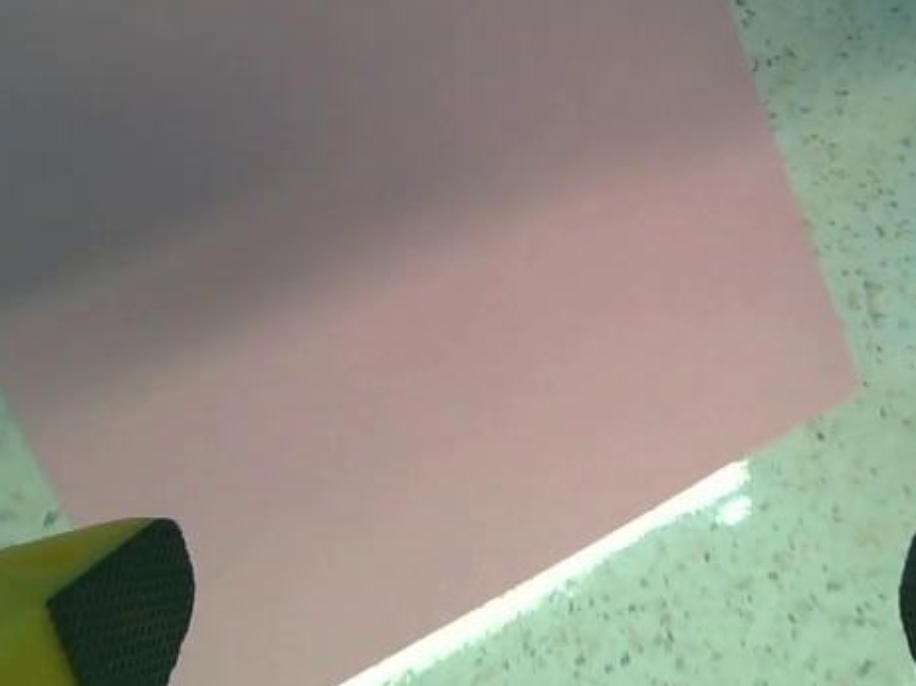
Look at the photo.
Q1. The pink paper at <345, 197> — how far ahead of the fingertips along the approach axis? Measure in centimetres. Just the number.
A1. 9

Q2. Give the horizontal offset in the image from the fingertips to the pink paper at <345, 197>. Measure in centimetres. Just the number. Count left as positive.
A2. +5

